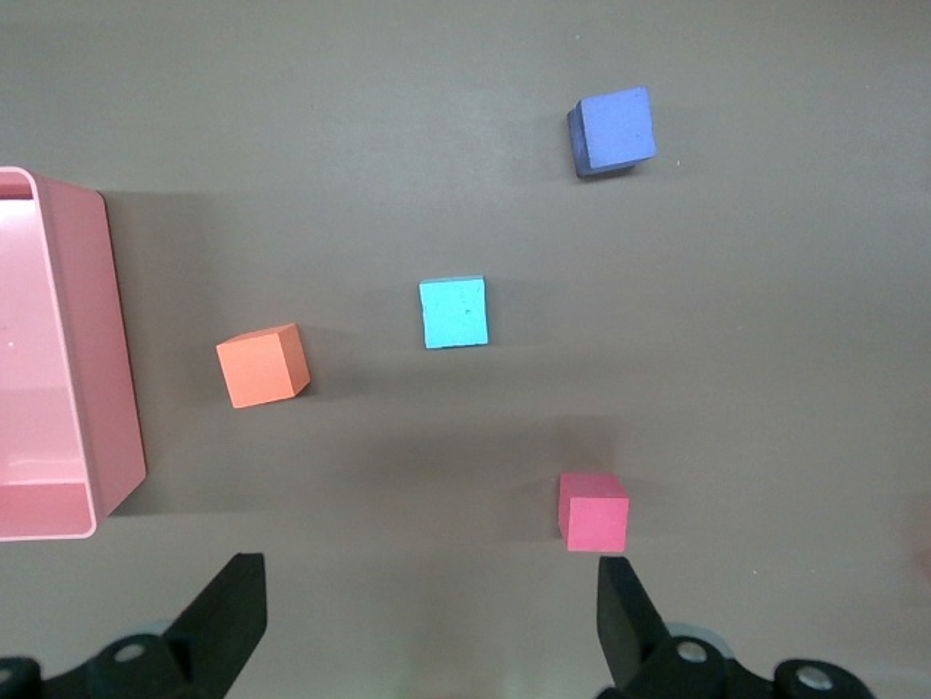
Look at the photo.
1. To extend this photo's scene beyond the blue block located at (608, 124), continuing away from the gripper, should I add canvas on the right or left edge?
Right
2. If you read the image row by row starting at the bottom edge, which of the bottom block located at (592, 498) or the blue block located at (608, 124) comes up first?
The bottom block
